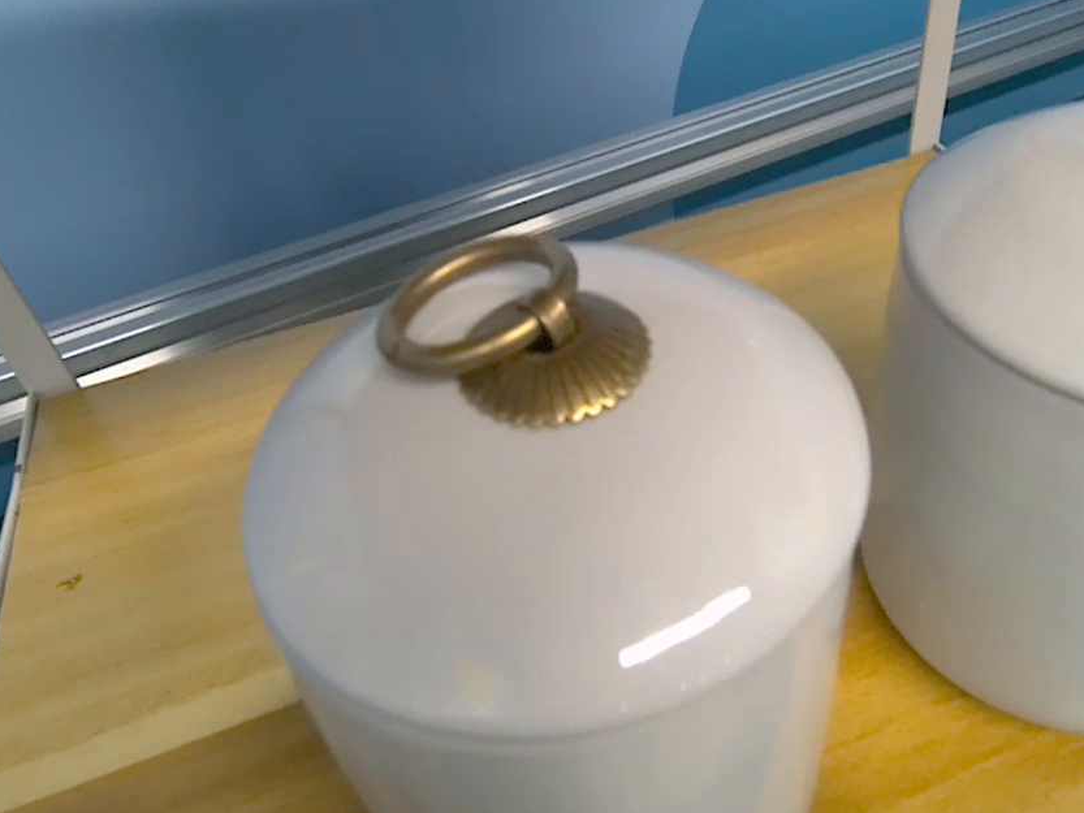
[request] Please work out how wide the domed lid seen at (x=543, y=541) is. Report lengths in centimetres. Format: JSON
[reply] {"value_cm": 4.9}
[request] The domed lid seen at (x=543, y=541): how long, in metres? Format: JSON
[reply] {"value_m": 0.071}
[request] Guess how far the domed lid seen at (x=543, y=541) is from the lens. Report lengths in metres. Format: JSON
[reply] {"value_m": 0.086}
